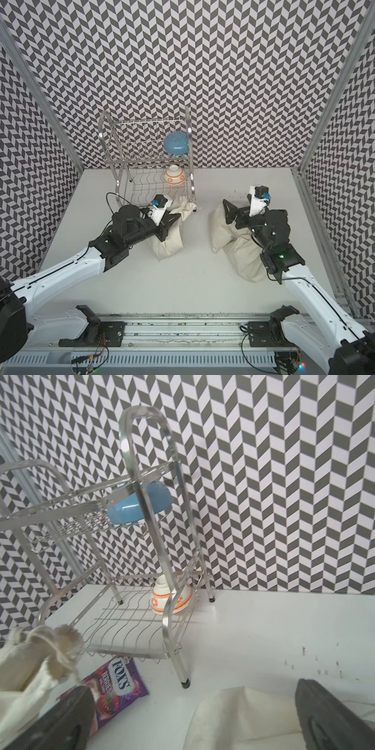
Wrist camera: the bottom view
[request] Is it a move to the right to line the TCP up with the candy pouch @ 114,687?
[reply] Nope.
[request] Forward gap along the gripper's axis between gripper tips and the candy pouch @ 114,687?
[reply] Around 21.1 centimetres to go.
